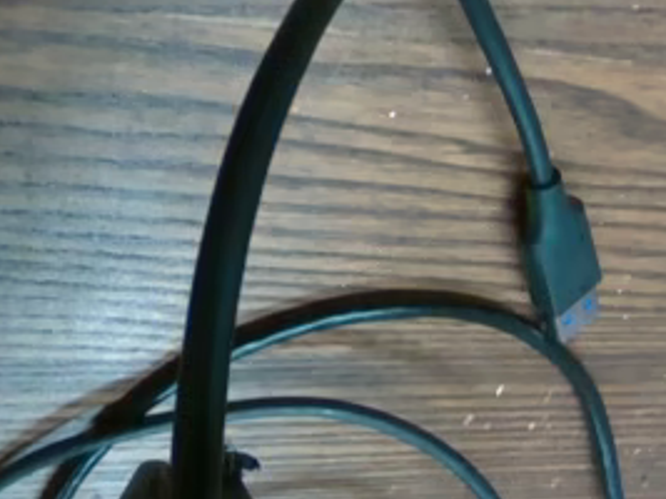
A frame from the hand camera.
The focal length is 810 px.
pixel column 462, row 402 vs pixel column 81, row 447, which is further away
pixel column 462, row 402

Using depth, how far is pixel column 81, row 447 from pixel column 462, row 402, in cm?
approximately 9.2 cm

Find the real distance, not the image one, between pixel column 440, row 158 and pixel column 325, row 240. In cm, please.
approximately 2.7 cm

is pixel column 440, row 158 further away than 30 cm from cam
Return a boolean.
false

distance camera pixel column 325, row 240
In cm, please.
approximately 16.4 cm

